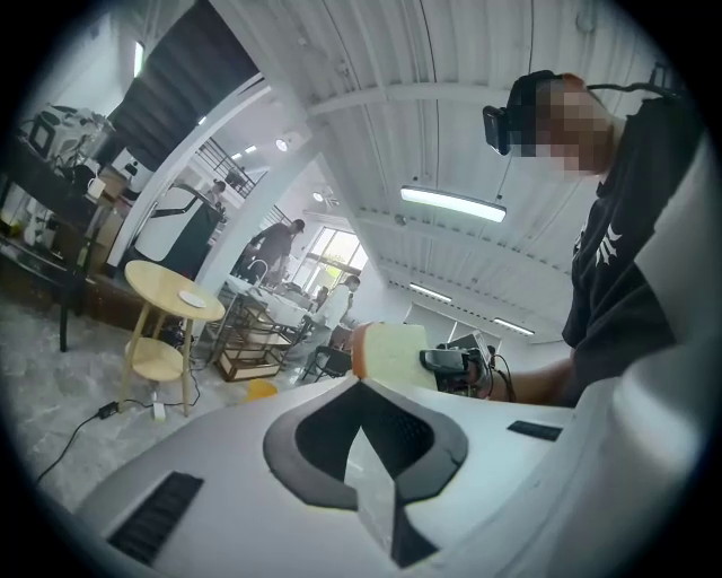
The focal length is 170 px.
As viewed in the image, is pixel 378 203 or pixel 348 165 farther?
pixel 378 203

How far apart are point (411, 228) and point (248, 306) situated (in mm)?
2371

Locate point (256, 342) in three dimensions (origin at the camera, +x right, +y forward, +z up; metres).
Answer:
(-0.874, 1.242, -0.430)

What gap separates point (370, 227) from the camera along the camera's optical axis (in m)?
3.303

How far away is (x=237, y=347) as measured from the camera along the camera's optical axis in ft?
4.463

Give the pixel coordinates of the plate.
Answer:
(194, 301)

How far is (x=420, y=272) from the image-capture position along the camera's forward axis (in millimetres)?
4141

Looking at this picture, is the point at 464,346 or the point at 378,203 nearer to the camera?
the point at 464,346

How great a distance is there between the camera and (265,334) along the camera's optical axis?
157.5 cm

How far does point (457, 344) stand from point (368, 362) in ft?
0.722

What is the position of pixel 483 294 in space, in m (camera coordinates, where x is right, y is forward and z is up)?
(2.786, 3.452, -0.079)

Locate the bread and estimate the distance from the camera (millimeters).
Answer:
(392, 356), 196 millimeters

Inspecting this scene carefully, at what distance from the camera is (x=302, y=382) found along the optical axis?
186.0cm

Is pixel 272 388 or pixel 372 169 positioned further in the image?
pixel 372 169

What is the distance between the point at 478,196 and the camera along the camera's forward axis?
1539 mm

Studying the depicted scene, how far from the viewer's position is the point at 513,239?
1736 millimetres

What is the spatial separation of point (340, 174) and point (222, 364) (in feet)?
8.541

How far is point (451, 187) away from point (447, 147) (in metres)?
0.498

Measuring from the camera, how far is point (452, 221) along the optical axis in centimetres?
210.9
